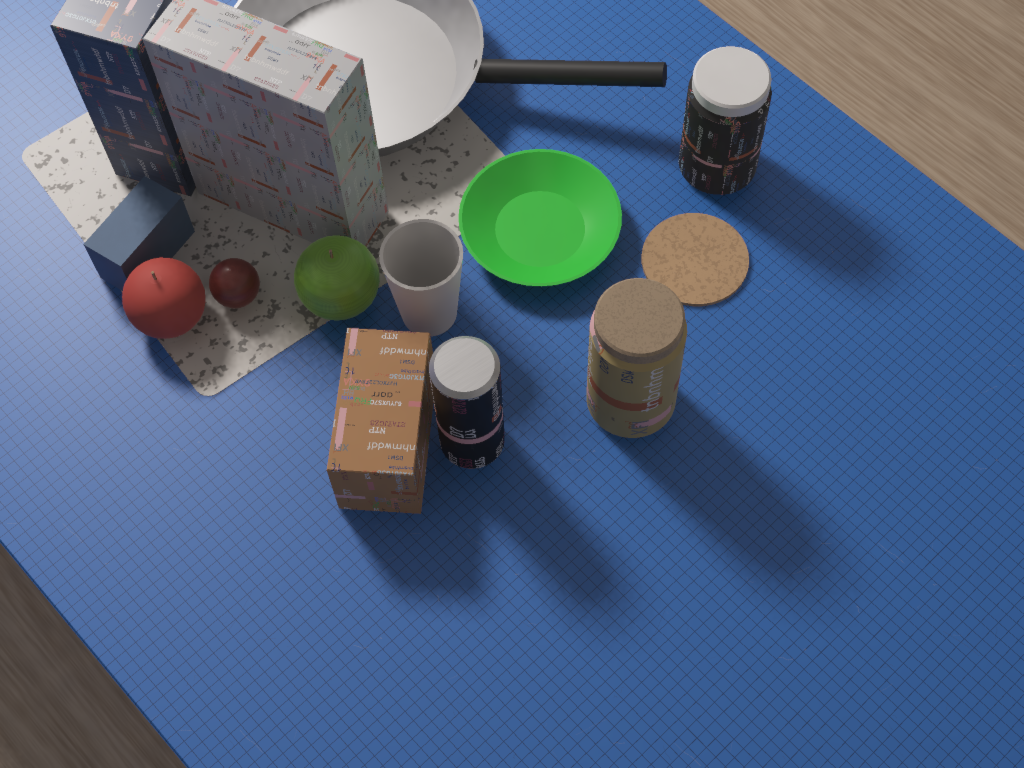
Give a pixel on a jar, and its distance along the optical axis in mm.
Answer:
[725,120], 1244 mm

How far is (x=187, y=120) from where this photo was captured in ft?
4.082

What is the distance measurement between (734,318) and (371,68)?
41.8 cm

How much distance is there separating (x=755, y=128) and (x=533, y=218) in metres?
0.208

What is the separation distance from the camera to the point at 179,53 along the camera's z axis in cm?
115.8

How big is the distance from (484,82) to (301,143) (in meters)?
0.243

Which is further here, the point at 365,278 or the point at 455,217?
the point at 455,217

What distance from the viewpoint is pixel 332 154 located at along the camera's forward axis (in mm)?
1176

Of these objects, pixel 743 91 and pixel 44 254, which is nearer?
pixel 743 91

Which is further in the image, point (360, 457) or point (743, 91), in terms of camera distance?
point (743, 91)

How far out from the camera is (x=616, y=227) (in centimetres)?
130.0

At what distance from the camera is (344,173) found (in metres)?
1.211

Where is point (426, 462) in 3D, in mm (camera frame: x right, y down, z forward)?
(-69, 64, 1227)

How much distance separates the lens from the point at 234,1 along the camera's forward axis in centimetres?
145.6

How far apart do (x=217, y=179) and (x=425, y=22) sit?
26.9cm

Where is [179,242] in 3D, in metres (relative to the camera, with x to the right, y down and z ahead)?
(-0.290, -0.124, 1.321)

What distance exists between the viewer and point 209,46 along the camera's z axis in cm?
116.0

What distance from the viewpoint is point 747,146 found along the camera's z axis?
1278 millimetres
